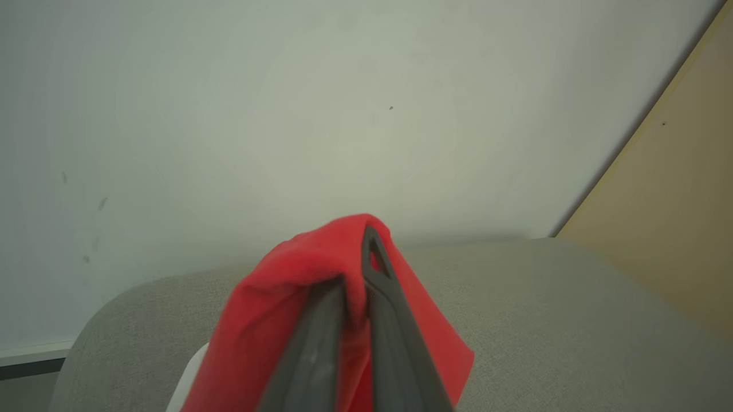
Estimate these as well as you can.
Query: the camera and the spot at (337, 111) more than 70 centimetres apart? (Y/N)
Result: N
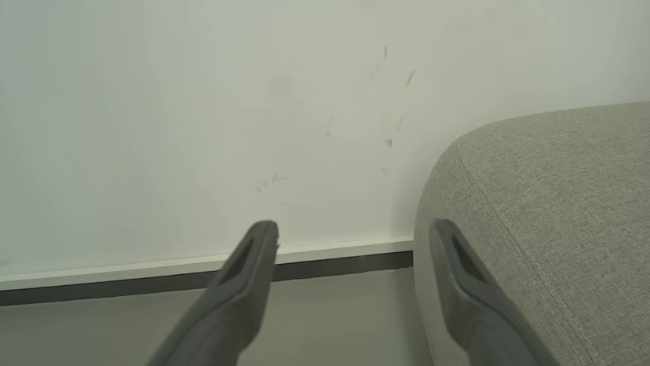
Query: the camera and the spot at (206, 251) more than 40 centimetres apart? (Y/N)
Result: Y
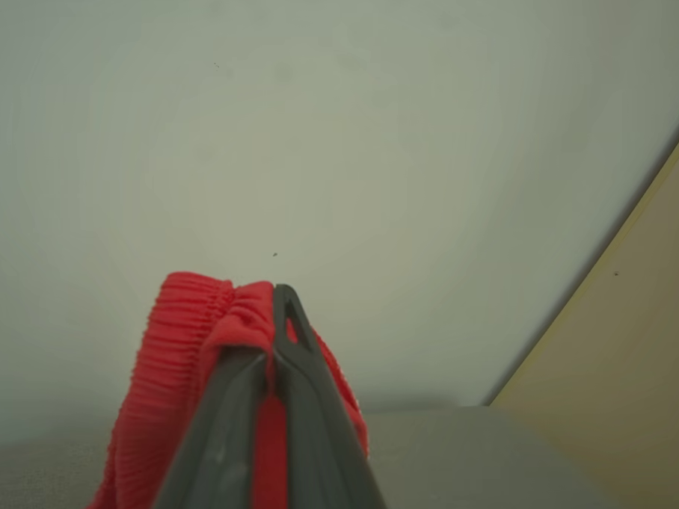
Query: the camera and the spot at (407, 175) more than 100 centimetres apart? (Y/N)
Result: N
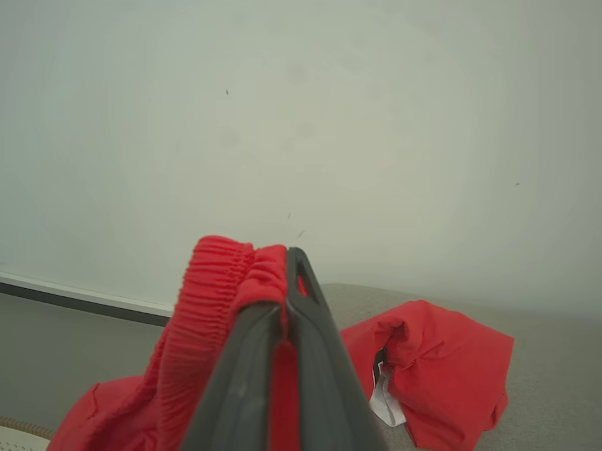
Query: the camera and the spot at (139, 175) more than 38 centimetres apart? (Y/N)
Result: Y
